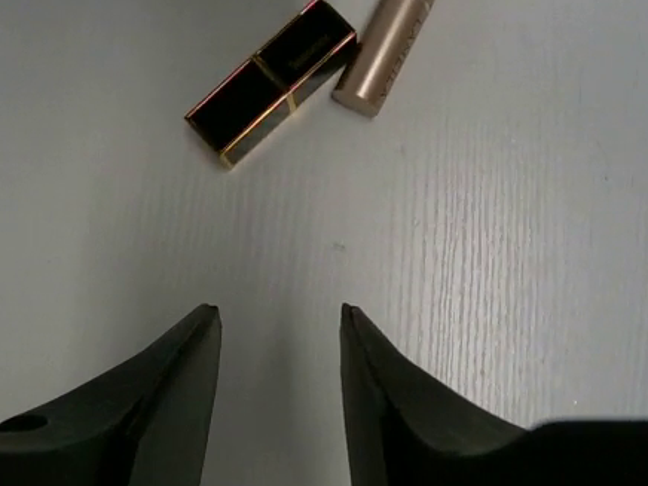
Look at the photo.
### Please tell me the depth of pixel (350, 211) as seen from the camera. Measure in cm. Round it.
Roughly 25 cm.

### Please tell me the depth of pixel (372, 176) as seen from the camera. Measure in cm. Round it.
Roughly 25 cm.

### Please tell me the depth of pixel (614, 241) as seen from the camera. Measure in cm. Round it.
Roughly 24 cm.

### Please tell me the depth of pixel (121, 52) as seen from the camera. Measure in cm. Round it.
Roughly 26 cm.

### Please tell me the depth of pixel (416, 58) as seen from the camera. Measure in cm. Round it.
Roughly 25 cm.

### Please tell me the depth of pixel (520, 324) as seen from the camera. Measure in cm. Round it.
Roughly 24 cm.

